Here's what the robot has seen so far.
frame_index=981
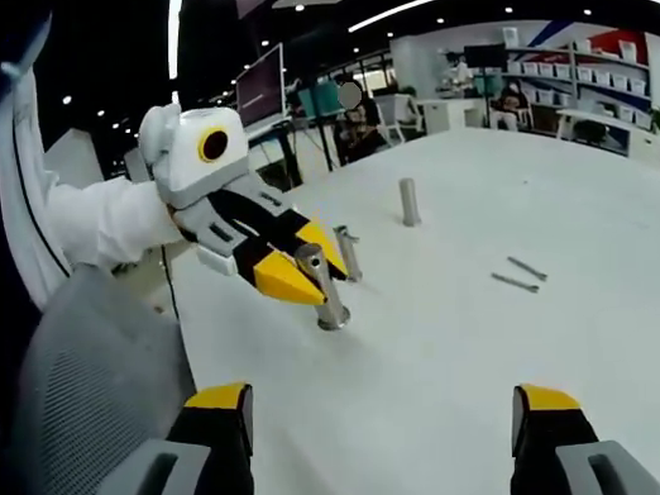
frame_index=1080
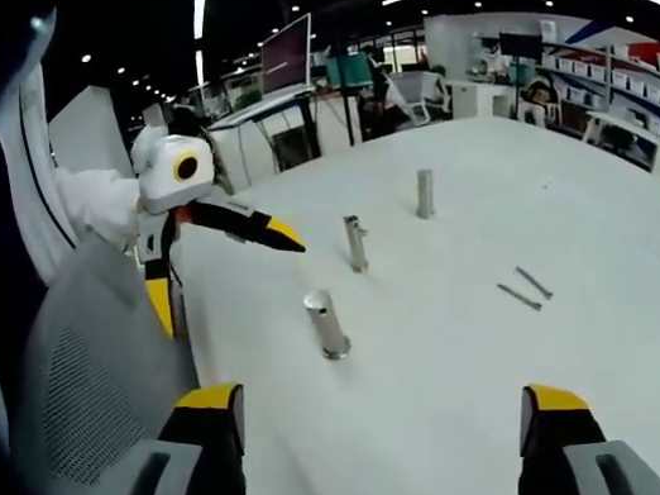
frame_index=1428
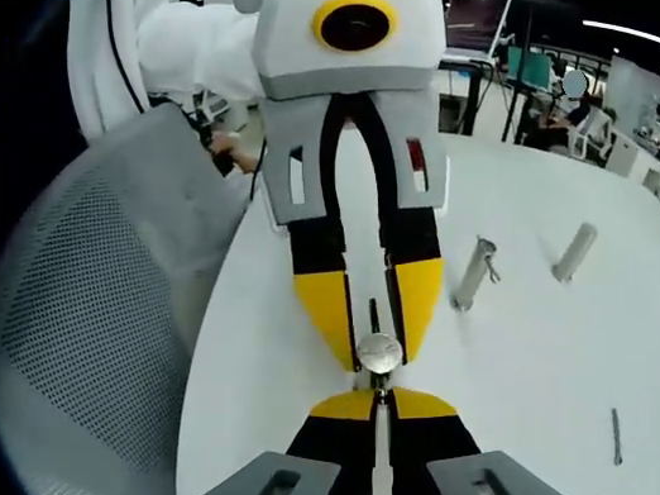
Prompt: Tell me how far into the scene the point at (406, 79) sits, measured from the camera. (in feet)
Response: 0.3 ft

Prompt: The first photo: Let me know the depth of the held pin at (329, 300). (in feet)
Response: 0.6 ft

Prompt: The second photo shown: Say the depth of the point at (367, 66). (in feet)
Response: 5.1 ft

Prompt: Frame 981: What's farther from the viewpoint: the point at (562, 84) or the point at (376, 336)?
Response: the point at (562, 84)

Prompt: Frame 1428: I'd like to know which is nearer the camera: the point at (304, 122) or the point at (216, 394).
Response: the point at (304, 122)

